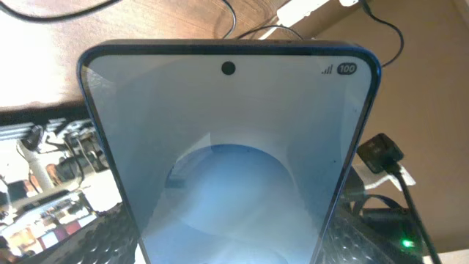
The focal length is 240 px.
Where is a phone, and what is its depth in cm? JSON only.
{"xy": [229, 117], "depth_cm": 6.4}
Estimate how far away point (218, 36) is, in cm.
42.6
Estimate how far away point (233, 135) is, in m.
0.067
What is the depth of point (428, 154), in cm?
71.2
